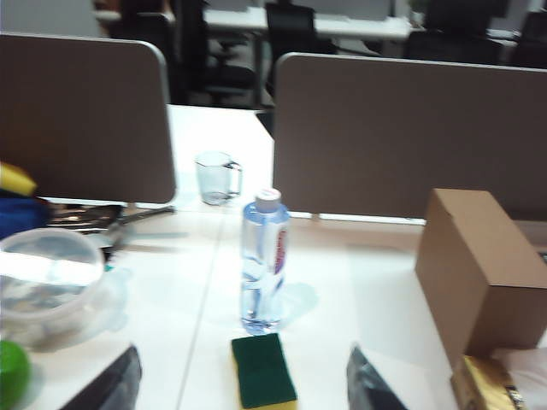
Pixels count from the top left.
For the brown cardboard box at (481, 273) to get to the sponge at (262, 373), it must be dragged across the image to the left.
To place the brown cardboard box at (481, 273) at the white cap at (268, 196), the robot would have to move it horizontally to the left in the image.
the on-screen vertical direction for getting the brown cardboard box at (481, 273) to the sponge is down
